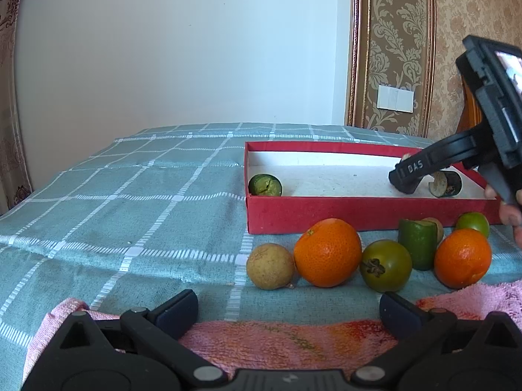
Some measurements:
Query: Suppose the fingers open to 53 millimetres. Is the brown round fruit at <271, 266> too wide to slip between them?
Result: no
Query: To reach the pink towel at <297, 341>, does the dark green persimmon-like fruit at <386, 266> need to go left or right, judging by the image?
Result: left
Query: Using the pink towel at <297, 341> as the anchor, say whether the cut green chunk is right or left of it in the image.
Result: right
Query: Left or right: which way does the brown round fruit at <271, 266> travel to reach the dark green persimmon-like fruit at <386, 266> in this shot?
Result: right
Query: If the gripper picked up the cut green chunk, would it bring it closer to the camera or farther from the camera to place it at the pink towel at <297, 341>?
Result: closer
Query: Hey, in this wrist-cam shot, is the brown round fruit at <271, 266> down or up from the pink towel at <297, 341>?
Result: up
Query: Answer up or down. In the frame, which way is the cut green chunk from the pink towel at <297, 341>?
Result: up
